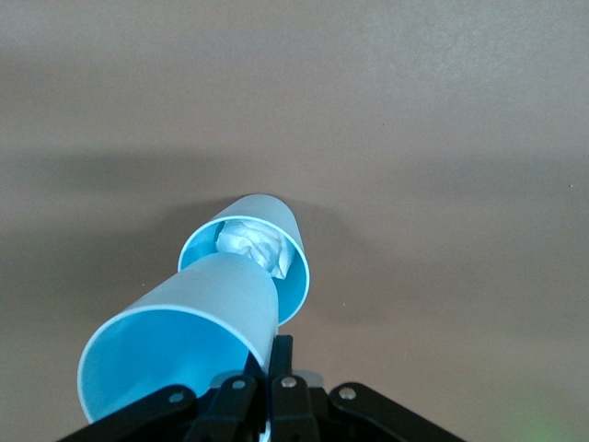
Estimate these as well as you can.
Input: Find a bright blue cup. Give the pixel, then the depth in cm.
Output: (184, 336), 18 centimeters
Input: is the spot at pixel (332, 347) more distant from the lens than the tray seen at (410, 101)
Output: No tray visible.
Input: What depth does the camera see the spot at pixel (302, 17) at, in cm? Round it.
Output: 23
